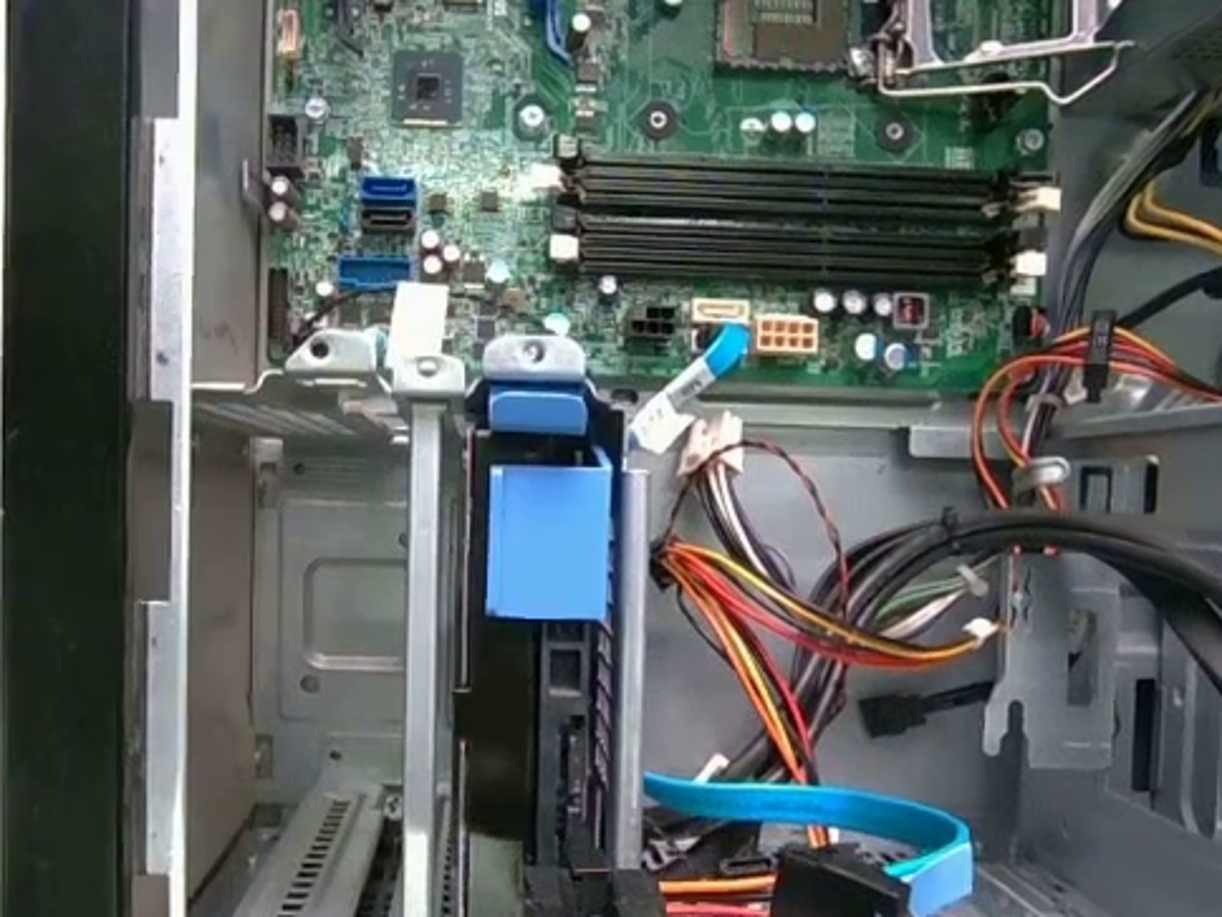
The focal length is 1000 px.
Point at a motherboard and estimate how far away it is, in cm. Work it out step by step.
Location: (607, 125)
Edges: (269, 136), (1046, 155)
Size in the image = sqrt((1046 - 269)^2 + (155 - 136)^2) = 777 px
Physical size ≈ 24.2 cm
Depth = focal length * physical size / size in the image = 1000 * 24.2 / 777 = 31.1 cm
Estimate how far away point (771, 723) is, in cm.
25.8
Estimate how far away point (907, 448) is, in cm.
32.6
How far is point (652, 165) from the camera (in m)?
0.30
